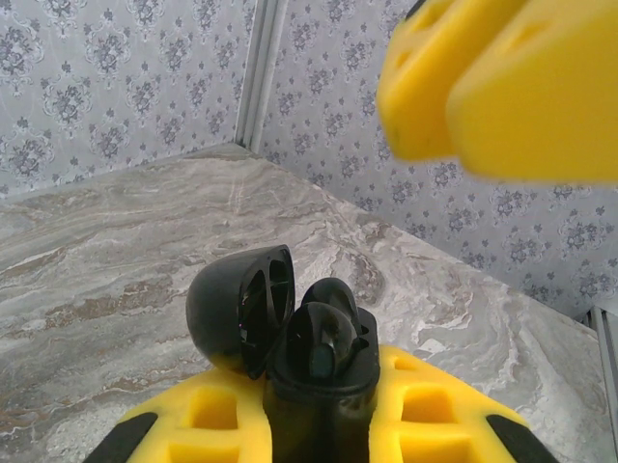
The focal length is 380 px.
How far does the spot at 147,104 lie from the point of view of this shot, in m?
Depth: 0.601 m.

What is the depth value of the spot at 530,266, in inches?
It's about 25.7 in away.

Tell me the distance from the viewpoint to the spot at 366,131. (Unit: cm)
The depth is 72.7 cm.

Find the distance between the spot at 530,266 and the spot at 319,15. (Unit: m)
I get 0.586 m.

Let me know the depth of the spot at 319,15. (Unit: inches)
The camera is 27.1 in from the spot at 319,15.

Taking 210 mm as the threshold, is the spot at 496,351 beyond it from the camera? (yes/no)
yes

